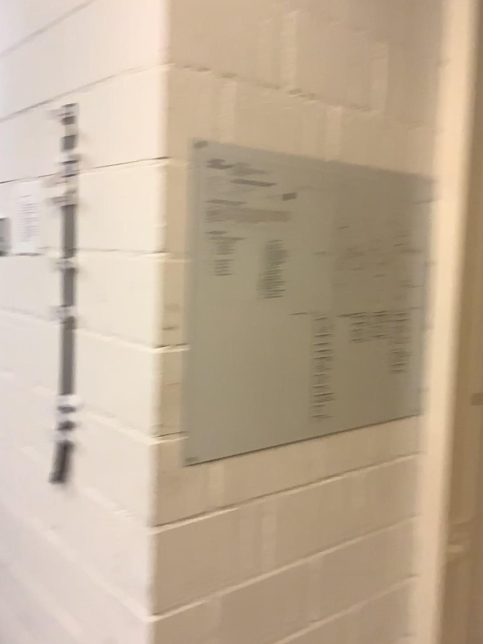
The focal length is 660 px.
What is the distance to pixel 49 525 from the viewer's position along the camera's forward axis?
5.07ft

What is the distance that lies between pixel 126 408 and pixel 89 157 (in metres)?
0.46

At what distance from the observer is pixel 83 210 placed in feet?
3.90

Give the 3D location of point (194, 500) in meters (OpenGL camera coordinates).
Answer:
(-0.08, -0.30, -1.10)

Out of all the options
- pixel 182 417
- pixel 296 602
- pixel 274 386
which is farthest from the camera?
pixel 296 602

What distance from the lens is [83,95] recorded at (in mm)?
1255

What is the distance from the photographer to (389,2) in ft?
4.09

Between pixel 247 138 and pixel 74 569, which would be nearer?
pixel 247 138

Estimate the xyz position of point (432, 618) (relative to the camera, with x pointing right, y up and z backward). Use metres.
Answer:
(0.45, -0.69, -1.56)

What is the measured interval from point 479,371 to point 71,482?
0.93 metres

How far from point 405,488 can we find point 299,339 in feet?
1.61

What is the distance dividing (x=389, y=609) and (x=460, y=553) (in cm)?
22

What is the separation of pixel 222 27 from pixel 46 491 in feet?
3.66

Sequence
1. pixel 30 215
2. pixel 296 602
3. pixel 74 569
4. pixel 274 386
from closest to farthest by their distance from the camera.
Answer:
pixel 274 386 < pixel 296 602 < pixel 74 569 < pixel 30 215

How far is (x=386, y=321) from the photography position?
1345mm

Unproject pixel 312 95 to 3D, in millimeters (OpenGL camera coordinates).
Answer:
(126, 402, -1155)

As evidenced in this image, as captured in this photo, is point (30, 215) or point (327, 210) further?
point (30, 215)

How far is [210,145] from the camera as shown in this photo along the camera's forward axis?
1.05 metres

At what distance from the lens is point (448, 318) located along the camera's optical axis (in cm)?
148

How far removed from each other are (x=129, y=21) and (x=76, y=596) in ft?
3.83

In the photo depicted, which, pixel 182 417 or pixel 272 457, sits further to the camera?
pixel 272 457

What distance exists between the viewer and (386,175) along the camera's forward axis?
1292 millimetres

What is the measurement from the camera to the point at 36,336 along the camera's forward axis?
155 centimetres
